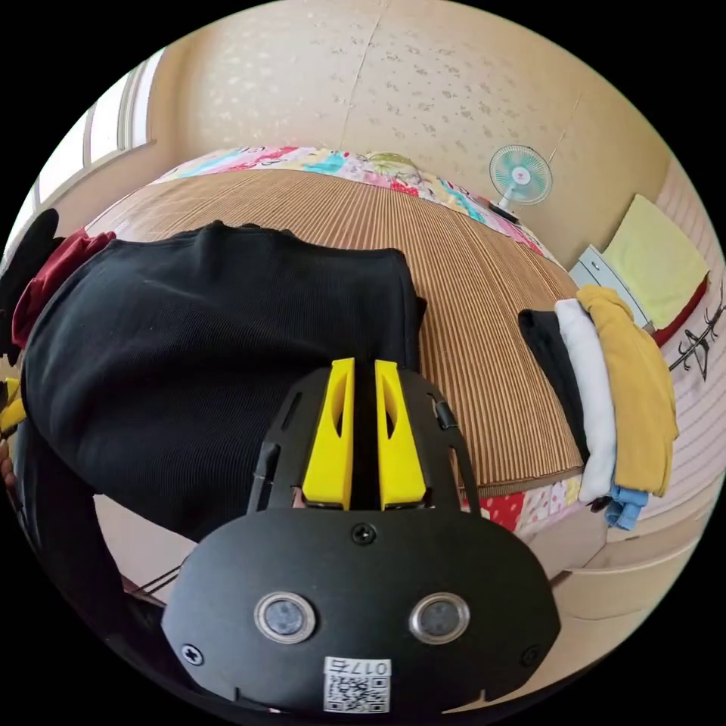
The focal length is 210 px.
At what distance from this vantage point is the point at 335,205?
40.5 centimetres

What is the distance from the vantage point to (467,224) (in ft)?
1.800

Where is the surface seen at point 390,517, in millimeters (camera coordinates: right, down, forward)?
(7, 39, 47)

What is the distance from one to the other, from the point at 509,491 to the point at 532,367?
0.681 ft

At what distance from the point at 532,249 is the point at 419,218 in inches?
25.20

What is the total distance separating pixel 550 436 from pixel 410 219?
1.725 ft

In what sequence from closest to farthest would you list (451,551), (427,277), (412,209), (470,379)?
(451,551) → (470,379) → (427,277) → (412,209)

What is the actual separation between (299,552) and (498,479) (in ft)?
0.673

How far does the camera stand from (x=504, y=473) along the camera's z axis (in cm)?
17.2

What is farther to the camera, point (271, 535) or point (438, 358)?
point (438, 358)

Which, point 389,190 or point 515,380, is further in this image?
point 389,190

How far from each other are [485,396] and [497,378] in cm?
4.3

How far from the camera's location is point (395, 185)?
2.061ft

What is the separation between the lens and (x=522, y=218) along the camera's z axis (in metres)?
1.042

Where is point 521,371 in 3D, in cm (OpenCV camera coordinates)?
(22.7, 0.4, 25.9)

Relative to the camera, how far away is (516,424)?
0.684ft

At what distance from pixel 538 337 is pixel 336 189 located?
0.622m

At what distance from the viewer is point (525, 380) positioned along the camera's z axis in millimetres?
252

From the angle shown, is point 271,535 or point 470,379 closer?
point 271,535

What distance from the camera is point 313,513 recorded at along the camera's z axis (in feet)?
0.158

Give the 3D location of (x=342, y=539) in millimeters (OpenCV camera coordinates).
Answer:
(-6, 42, 42)

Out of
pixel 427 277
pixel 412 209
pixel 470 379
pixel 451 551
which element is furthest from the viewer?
pixel 412 209

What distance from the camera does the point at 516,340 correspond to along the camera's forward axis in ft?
0.970
